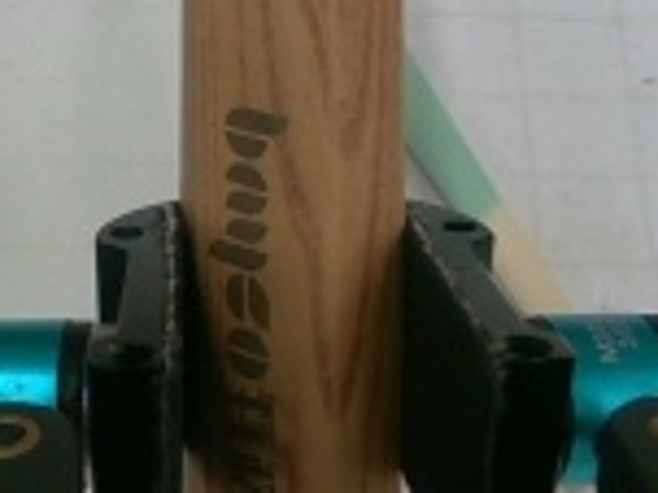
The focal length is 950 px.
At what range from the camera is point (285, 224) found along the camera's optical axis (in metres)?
0.081

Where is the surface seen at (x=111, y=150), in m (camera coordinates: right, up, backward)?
(-0.048, 0.021, -0.203)

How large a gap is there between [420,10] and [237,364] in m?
0.157

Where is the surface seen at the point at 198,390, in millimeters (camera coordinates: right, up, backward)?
(-12, -13, -85)

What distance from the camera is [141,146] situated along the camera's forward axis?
8.05 inches

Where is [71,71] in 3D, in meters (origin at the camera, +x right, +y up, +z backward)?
(-0.058, 0.040, -0.209)

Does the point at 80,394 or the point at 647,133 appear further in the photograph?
the point at 647,133

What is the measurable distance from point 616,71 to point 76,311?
0.429ft

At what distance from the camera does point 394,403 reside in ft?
0.281

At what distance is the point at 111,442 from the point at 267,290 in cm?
2.0

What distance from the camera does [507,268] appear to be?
201 millimetres

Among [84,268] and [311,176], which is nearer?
[311,176]

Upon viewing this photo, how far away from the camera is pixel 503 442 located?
7.0cm

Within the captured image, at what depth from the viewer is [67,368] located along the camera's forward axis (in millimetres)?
71

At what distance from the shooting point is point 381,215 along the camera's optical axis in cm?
8.4

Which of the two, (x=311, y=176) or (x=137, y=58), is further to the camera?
(x=137, y=58)

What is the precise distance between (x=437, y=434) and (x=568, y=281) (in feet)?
0.437

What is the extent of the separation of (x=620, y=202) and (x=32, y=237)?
0.125 metres

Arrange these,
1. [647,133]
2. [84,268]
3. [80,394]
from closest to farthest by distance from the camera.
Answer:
[80,394] < [84,268] < [647,133]

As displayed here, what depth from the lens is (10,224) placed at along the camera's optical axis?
7.69 inches

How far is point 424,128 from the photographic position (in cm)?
20.9

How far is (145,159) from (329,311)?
131 mm

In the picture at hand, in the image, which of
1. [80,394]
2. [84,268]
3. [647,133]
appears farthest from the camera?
[647,133]
